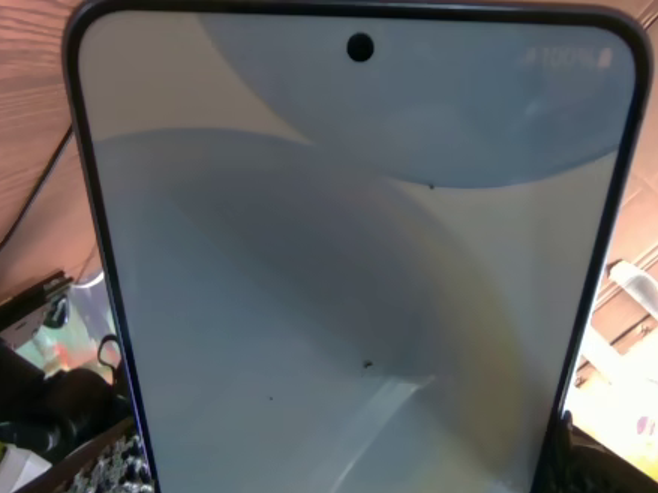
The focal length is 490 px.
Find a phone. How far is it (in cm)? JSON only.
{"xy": [357, 158], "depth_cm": 6.5}
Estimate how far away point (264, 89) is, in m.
0.061
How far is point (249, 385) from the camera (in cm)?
8.0
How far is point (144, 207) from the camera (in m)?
0.068
